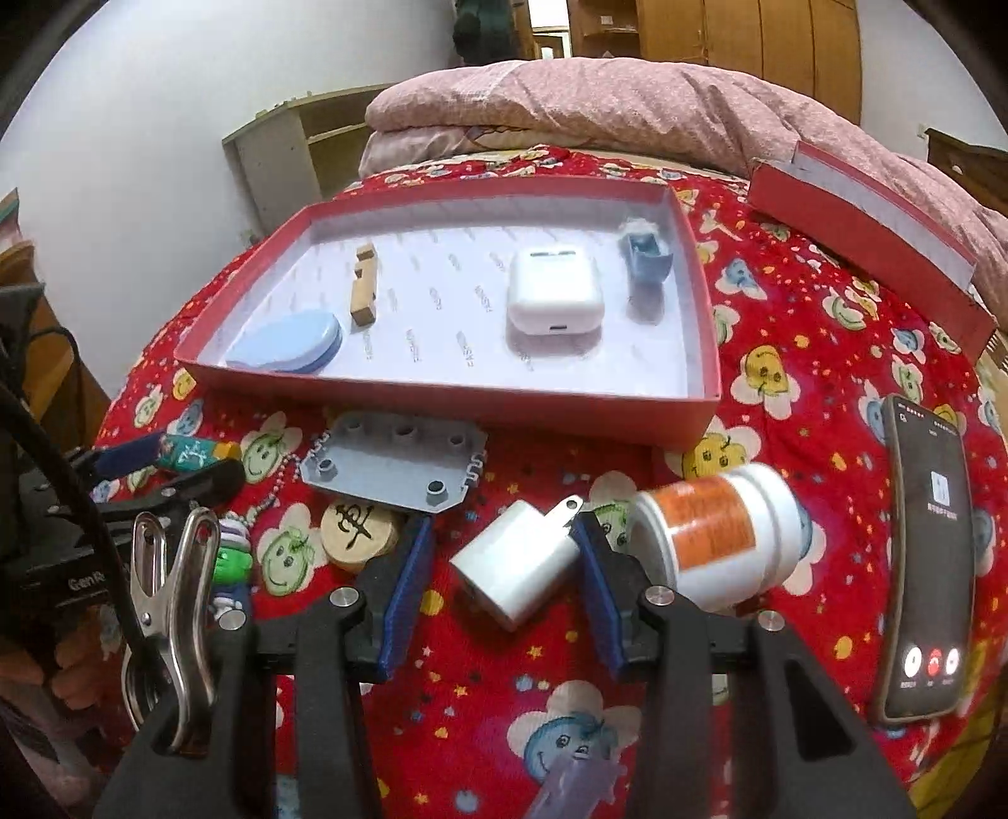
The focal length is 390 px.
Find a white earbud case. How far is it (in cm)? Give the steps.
Position in the image: (553, 293)
Edge pixels: (507, 292), (601, 289)
Apparent size = sqrt((601 - 507)^2 + (292 - 289)^2) = 94 px
Actual size: about 4.2 cm
Depth = focal length * actual size / apparent size = 390 * 4.2 / 94 = 17.4 cm
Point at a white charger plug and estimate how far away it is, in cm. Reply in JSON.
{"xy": [517, 567], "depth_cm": 10.2}
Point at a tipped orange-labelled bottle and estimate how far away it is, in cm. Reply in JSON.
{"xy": [719, 536], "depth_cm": 8.6}
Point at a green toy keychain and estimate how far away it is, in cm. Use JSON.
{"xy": [230, 567], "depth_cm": 11.7}
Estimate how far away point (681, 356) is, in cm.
15.7
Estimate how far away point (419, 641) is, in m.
0.111
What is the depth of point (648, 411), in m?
0.117
